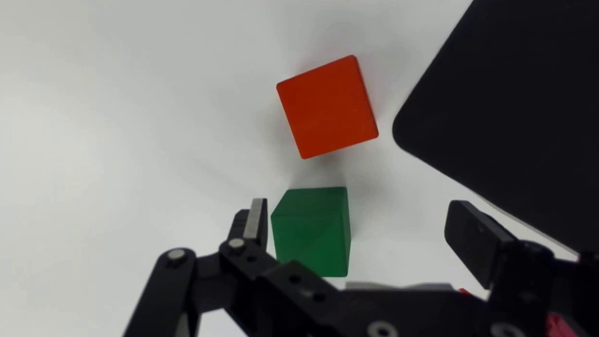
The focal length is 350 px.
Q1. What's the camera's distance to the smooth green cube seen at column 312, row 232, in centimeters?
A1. Roughly 24.7 cm from the viewpoint.

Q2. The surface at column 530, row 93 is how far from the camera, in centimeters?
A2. 23.4 cm.

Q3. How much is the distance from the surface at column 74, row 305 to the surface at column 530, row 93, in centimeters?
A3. ~48.0 cm

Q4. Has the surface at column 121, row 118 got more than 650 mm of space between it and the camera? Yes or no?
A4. no

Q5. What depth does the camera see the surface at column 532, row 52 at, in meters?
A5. 0.228 m or so.

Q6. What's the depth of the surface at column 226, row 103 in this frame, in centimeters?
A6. Roughly 28.5 cm from the viewpoint.

